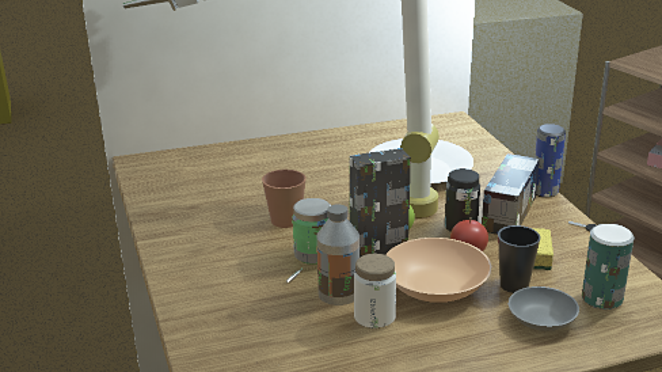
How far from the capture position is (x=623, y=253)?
4.357 feet

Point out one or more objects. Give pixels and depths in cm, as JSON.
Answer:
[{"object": "cup", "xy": [517, 257], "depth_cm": 138.7}, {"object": "can", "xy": [607, 266], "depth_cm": 133.9}, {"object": "bowl", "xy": [543, 307], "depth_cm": 138.0}, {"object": "jar", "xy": [308, 227], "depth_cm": 148.0}]

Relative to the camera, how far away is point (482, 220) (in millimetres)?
1595

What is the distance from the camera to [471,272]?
145.7 centimetres

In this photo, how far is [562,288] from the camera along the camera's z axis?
143.4 centimetres

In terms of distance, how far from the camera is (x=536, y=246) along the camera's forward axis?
138.7 cm

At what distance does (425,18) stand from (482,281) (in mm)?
451

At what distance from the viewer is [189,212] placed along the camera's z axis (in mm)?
1689

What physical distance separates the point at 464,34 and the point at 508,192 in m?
0.588

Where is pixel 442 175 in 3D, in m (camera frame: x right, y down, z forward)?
(0.222, -0.021, 1.802)

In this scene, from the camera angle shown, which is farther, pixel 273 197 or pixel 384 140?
pixel 384 140

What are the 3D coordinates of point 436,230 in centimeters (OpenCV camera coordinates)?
(18.7, 7.8, 161.4)

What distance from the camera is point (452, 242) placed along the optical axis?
1496mm

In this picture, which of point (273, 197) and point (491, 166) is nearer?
point (273, 197)

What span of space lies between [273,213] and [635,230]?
4.848 ft

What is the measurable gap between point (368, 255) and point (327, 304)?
4.71 inches

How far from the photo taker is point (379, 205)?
58.16 inches

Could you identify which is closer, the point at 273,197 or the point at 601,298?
the point at 601,298
